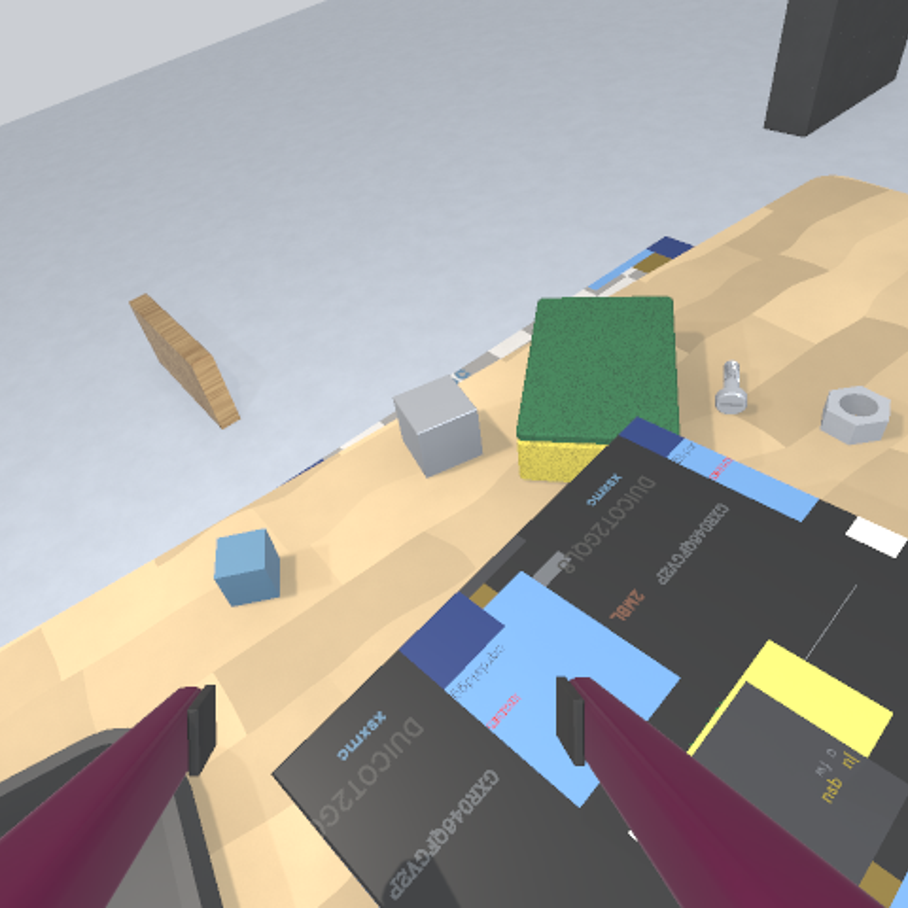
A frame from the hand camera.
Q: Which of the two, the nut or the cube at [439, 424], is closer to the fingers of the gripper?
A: cube
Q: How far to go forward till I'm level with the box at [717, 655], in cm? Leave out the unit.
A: 5.4
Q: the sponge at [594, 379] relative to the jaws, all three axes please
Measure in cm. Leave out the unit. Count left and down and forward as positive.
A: [-10.6, -8.8, 20.2]
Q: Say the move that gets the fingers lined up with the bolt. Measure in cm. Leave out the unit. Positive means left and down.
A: [-17.7, -8.2]
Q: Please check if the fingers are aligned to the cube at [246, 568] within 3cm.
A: no
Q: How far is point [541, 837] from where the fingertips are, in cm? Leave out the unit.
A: 6.7
